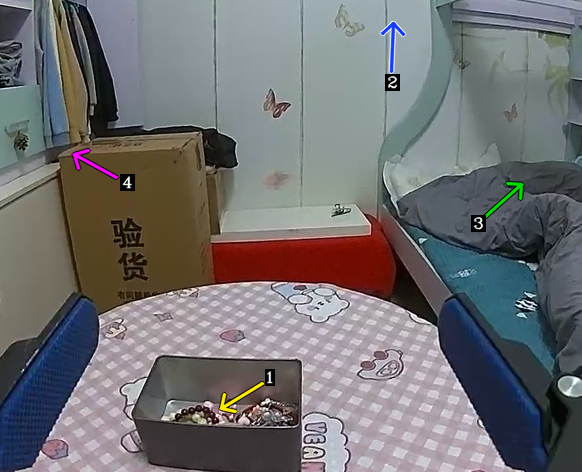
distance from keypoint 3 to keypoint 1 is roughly 1.6 m
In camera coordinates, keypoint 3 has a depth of 1.6 m.
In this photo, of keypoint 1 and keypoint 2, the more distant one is keypoint 2.
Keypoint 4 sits 1.2 m from the camera.
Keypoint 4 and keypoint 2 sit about 1.5 m from each other.
